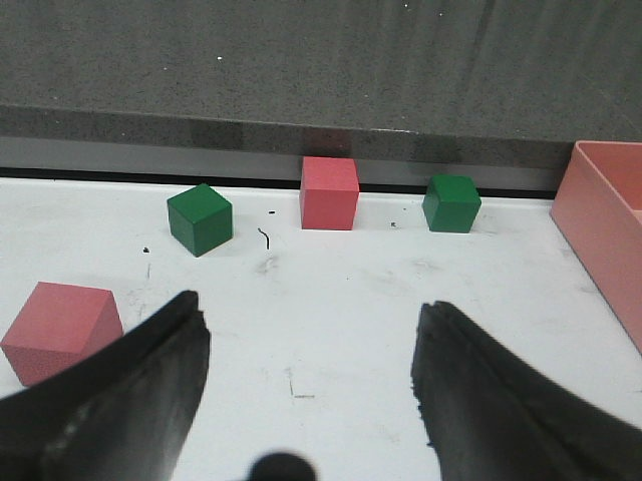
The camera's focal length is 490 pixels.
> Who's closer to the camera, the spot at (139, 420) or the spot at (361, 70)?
The spot at (139, 420).
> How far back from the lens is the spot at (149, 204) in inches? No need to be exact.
22 inches.
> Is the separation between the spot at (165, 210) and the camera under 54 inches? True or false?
True.
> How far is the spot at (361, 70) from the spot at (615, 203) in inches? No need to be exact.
14 inches.
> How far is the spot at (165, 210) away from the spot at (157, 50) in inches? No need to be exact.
9 inches.
